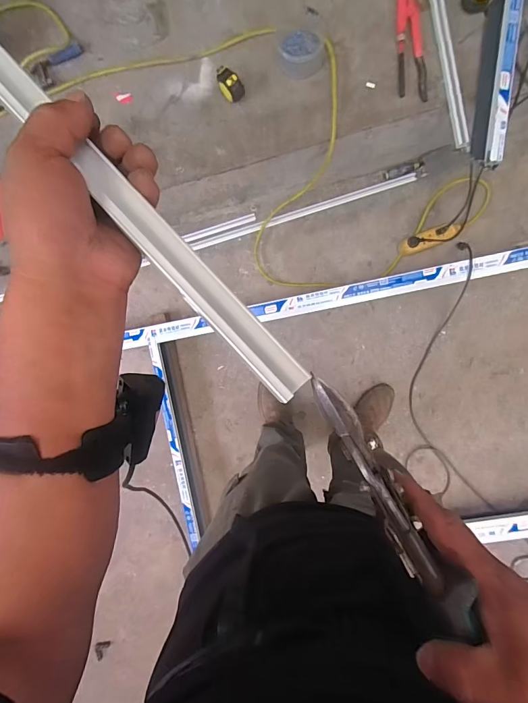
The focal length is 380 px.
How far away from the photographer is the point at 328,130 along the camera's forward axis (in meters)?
0.885

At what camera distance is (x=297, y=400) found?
1.247 metres

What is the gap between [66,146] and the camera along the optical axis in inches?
8.30

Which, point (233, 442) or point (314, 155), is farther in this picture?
point (233, 442)

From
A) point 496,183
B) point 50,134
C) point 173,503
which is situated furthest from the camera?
point 173,503

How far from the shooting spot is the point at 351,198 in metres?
1.159

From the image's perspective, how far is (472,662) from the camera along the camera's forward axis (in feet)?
0.653

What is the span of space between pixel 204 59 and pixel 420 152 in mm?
611

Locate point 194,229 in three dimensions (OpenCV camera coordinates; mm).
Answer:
(-234, -412, 1271)

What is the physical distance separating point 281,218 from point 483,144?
55.6 centimetres

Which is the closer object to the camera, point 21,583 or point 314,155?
point 21,583

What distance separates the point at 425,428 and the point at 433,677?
106.9 cm

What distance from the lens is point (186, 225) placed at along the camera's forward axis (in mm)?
1238

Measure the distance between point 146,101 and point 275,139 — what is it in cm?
32.2

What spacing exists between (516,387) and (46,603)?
1.268m

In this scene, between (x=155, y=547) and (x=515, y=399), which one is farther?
(x=155, y=547)

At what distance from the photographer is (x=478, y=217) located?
1.102 m

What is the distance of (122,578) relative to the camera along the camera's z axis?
55.52 inches

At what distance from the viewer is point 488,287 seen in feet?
3.627

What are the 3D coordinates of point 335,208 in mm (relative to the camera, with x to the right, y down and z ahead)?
(223, -445, 1168)

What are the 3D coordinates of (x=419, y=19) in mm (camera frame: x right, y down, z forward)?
(338, -723, 818)

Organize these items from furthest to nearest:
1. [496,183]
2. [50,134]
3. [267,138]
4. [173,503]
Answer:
[173,503]
[496,183]
[267,138]
[50,134]

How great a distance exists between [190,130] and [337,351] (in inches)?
29.12
